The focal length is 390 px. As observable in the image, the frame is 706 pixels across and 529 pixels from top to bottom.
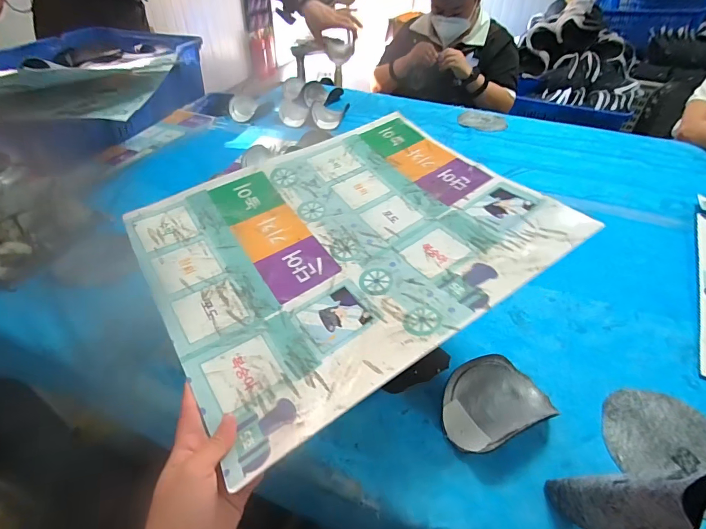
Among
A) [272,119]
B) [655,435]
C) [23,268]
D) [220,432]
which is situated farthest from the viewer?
[272,119]

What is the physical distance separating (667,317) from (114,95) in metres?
1.121

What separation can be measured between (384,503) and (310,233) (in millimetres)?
324

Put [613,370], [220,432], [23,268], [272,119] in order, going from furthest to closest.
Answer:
[272,119], [23,268], [613,370], [220,432]

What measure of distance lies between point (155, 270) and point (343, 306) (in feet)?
0.746

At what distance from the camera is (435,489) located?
1.391ft

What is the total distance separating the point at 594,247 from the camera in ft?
2.433

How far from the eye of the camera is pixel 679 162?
102.0 centimetres

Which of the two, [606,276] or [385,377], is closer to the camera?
[385,377]

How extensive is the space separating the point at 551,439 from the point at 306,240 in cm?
38.9

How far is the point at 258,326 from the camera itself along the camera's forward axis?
1.420 ft

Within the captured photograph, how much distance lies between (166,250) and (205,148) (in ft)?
2.082

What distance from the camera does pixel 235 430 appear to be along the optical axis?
36.0cm

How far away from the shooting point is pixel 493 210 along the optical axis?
1.671ft

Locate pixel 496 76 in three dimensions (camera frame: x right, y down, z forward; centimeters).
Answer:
(53.5, -70.2, 144.9)

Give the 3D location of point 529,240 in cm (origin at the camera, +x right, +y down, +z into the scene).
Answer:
(20.6, -2.8, 45.5)

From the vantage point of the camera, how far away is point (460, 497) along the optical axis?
41.7 cm

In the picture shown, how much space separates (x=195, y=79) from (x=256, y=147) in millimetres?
502

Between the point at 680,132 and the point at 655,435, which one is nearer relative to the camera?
the point at 655,435

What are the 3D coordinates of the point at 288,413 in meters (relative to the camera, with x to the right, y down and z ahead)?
(-0.061, 0.139, 0.363)

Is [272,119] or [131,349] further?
[272,119]

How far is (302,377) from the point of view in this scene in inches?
15.35

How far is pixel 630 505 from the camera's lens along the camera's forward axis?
338mm
